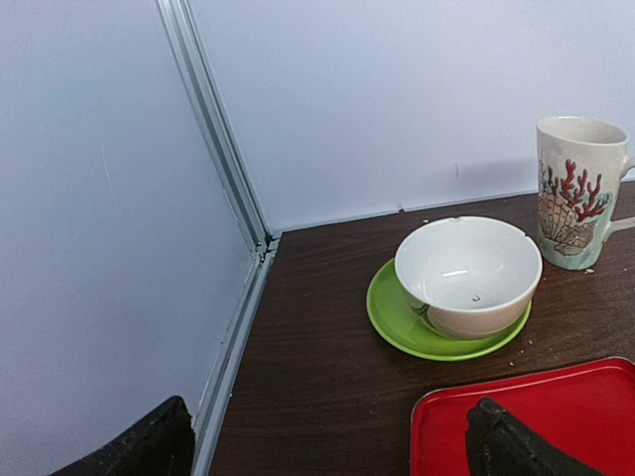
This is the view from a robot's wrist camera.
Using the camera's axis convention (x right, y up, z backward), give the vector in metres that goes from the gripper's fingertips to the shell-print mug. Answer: 0.210, 0.126, -0.118
